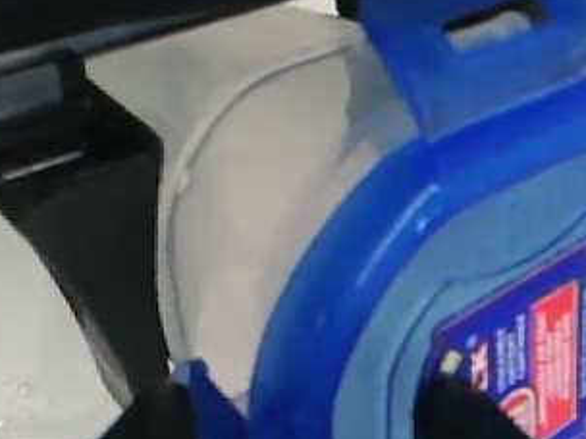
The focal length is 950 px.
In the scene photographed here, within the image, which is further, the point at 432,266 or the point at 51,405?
the point at 51,405

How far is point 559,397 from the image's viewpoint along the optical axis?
0.135 meters

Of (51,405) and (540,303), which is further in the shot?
(51,405)

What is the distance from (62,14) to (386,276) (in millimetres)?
56

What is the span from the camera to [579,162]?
123mm

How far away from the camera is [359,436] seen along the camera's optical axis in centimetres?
11.2

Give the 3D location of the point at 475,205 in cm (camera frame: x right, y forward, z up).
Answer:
(2.1, 11.1, 0.2)

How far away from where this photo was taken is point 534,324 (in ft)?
0.415

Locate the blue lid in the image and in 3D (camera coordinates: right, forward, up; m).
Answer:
(494, 303), at (0.025, 0.120, -0.011)

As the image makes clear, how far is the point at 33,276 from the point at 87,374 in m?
0.032

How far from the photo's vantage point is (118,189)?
0.431 feet

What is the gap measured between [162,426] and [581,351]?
0.065 m

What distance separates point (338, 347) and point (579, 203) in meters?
0.041

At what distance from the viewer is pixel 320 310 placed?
0.105 meters

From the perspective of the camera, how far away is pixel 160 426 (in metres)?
0.100

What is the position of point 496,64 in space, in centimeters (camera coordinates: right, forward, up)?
(2.5, 11.8, 1.9)

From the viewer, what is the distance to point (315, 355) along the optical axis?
10.5cm
